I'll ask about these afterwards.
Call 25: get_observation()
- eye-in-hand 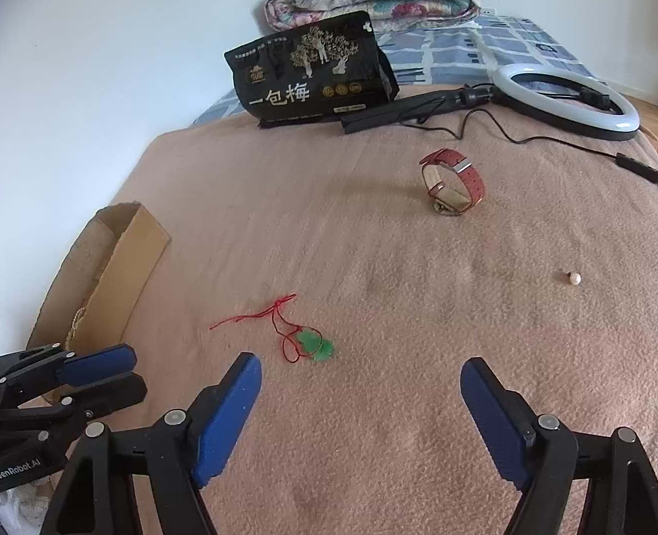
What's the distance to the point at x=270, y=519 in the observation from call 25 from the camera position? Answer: About 5.8 in
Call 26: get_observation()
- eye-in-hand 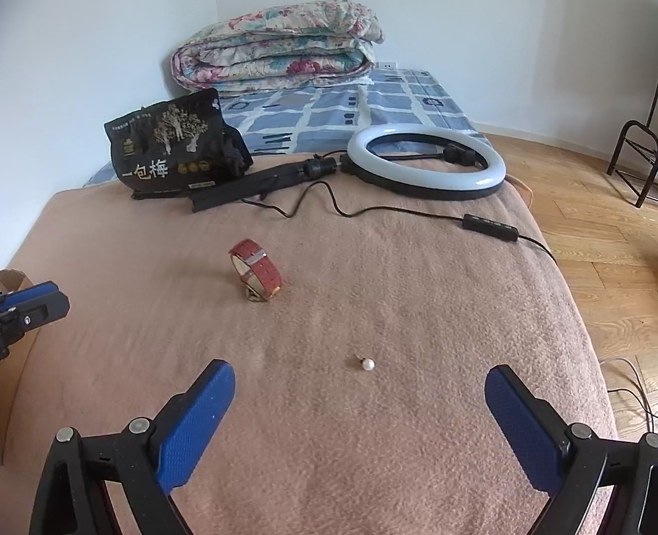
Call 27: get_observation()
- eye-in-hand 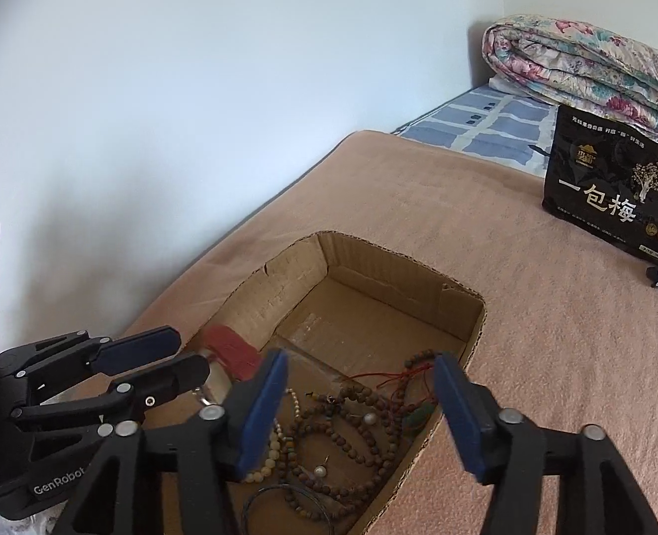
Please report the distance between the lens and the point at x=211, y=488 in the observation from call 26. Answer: About 6.4 in
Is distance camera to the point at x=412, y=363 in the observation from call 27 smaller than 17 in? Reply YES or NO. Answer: YES
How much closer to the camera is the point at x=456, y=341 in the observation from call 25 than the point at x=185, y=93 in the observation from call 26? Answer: 32.9 in
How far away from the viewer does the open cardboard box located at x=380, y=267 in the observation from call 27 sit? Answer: About 10.0 in
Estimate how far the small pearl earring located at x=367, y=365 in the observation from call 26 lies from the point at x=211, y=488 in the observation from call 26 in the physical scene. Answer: About 6.0 in
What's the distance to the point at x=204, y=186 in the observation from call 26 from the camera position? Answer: About 16.4 in
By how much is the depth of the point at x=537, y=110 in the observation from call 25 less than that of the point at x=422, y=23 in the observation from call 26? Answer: 28.9 in
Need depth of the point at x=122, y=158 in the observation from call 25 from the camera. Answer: About 22.0 in
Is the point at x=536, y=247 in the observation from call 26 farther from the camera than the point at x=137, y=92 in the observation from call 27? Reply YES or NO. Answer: YES
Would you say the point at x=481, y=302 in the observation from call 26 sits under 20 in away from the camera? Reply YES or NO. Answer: YES
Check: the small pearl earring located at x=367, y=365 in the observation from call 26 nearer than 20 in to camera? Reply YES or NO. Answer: YES
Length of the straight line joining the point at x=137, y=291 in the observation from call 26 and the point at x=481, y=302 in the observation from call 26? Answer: About 14.3 in
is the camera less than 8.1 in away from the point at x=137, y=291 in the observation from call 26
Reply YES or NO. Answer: NO
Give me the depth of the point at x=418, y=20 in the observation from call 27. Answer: About 20.4 in
